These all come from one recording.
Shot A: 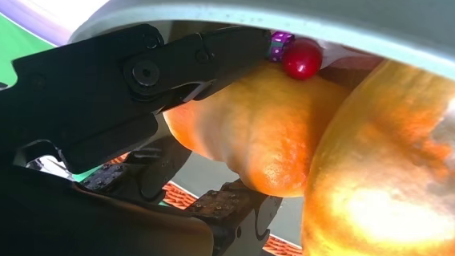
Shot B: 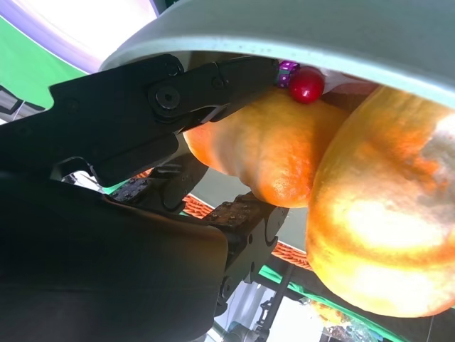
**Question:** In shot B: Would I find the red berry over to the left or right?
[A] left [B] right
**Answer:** [B] right

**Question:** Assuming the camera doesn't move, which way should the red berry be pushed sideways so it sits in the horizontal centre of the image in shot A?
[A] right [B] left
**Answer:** [B] left

